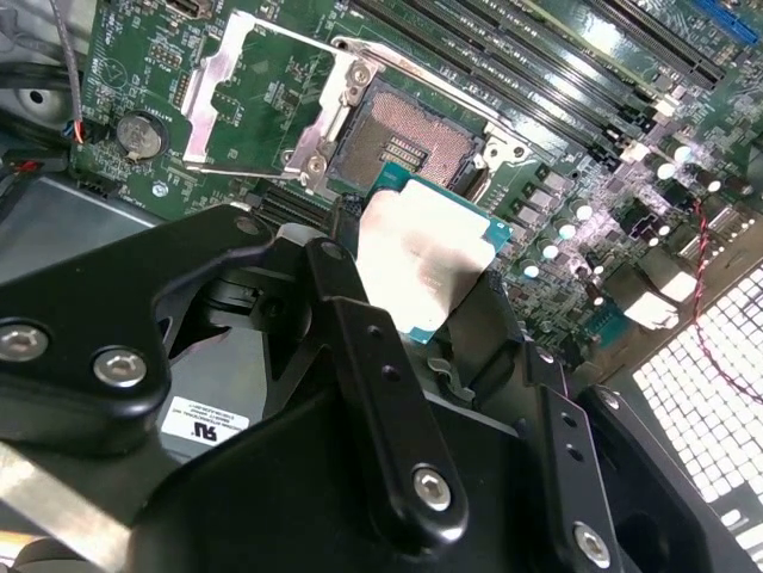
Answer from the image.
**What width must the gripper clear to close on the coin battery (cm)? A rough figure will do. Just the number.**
2

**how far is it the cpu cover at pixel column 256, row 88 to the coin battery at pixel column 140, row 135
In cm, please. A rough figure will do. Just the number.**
6

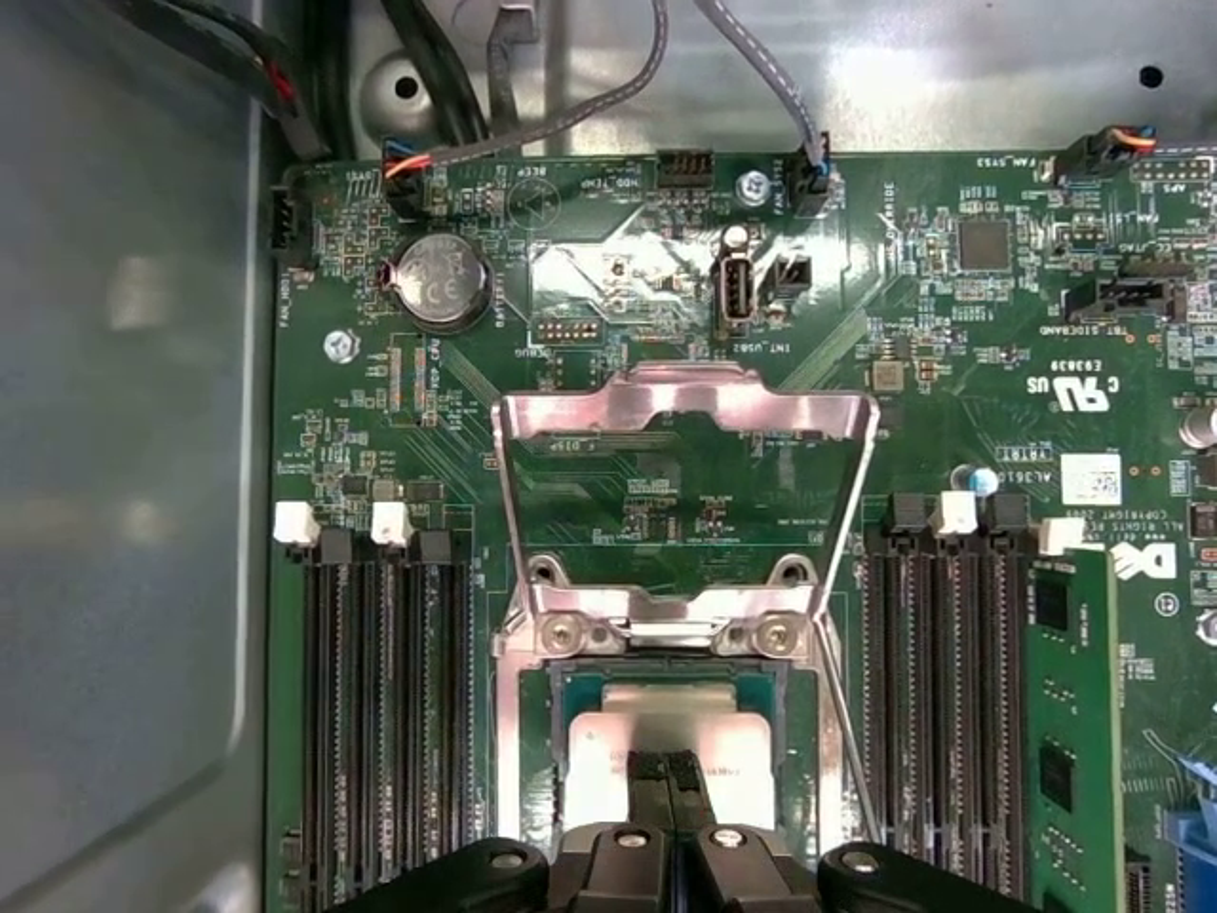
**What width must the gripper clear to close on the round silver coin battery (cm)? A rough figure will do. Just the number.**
2

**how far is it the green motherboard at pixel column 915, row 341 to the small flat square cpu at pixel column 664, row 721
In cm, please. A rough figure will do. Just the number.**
10

